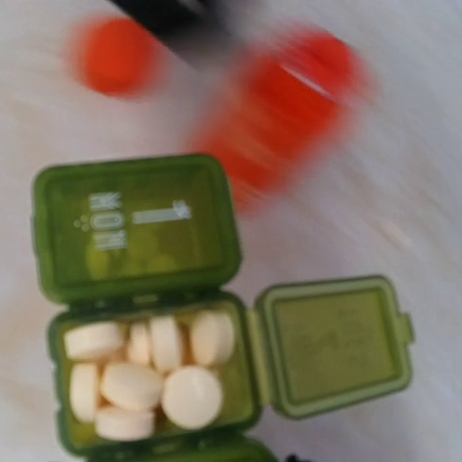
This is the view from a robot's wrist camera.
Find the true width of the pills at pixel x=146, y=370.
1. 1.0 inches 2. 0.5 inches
2
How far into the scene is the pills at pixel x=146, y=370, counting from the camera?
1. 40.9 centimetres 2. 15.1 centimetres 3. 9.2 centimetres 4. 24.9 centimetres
3
